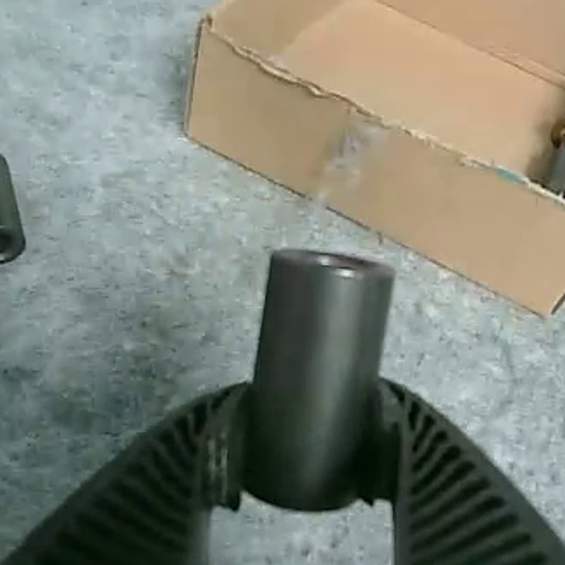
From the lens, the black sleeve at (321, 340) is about 108 mm away.
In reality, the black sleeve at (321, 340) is 18 mm wide.
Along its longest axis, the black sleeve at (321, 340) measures 37 mm.
